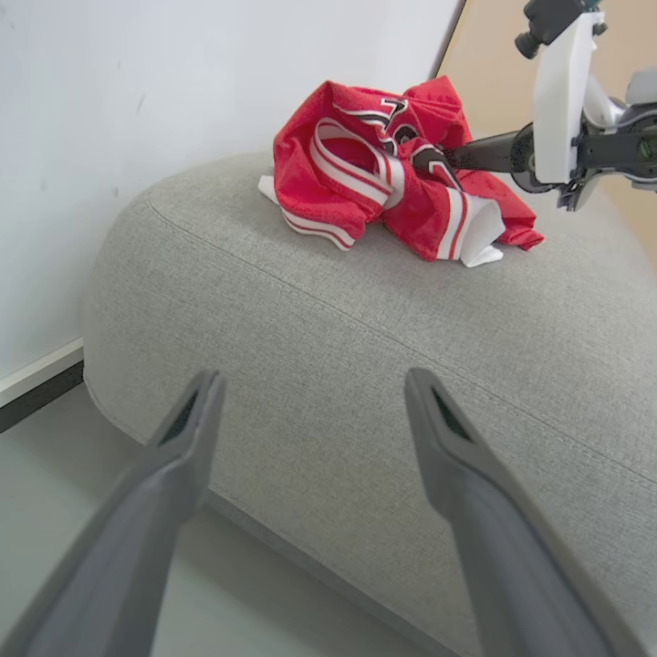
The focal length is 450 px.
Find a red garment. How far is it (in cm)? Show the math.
Location: (360, 167)
Edges: (402, 95), (409, 246)
Size in the image = sqrt((409 - 402)^2 + (246 - 95)^2) = 151 px
True size ≈ 10.9 cm
Distance from the camera = focal length * true size / size in the image = 450 * 10.9 / 151 = 32.5 cm
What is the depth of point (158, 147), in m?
0.533
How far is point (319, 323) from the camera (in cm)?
32.0
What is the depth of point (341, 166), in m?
0.328
